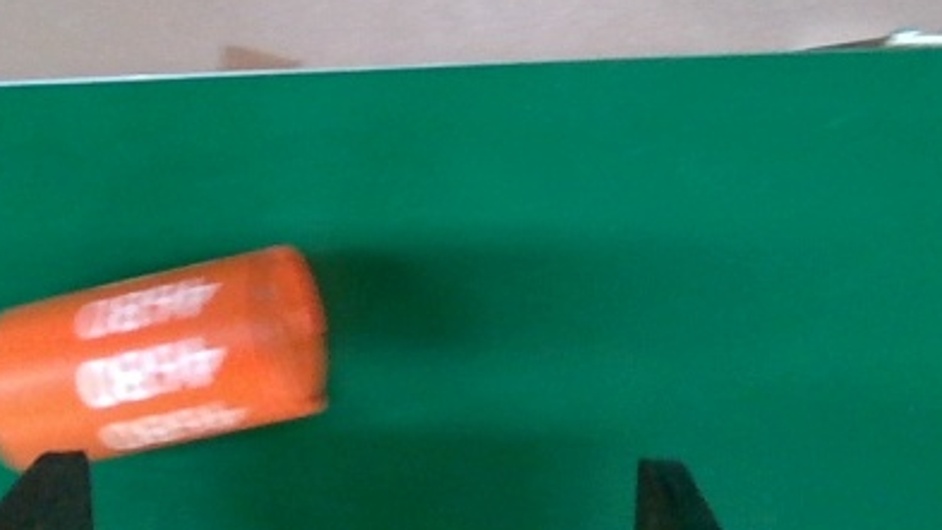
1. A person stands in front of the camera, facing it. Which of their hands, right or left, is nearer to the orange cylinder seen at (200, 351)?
right
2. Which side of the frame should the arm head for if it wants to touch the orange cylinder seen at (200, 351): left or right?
left
